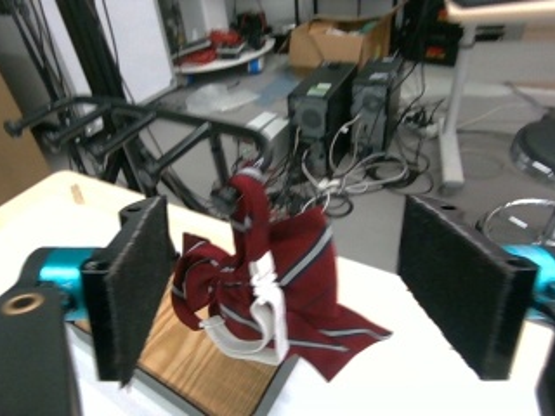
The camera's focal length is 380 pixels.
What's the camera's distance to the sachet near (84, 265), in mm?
Not in the image
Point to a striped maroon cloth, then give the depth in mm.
(304, 288), 196 millimeters
